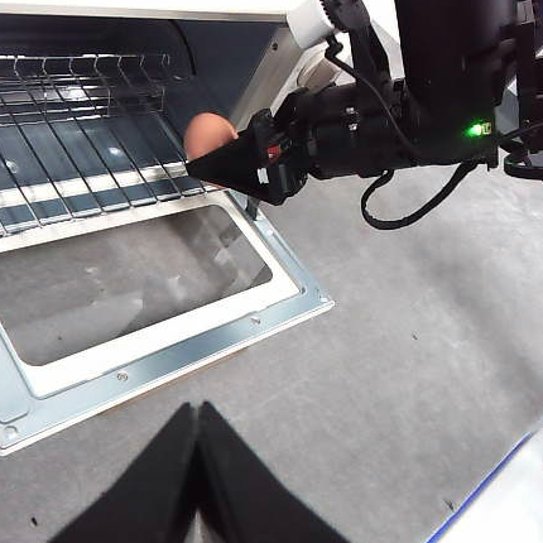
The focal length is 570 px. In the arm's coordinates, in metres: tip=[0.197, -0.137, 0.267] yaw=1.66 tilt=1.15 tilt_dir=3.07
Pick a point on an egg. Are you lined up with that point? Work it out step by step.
Egg: pixel (210, 133)
Where the gripper would land if it went straight down: below the image
Error right in the image ~ 0.055 m
Error up in the image ~ 0.331 m
Image right, in the arm's axes = (cos(yaw), sin(yaw)) = (cos(1.66), sin(1.66)) = (-0.089, 0.996)
Image up, in the arm's axes = (-sin(yaw), cos(yaw)) = (-0.996, -0.089)
Move = error right * image right + error up * image up = 0.055 * (-0.089, 0.996) + 0.331 * (-0.996, -0.089) = (-0.335, 0.025) m
Target = tip + move = (0.197, -0.137) + (-0.335, 0.025) = (-0.138, -0.112) m
Length of the move = sqrt((-0.335)**2 + 0.025**2) = 0.336 m
Lined up (within 0.02 m)? 0.336 >= 0.02, so no
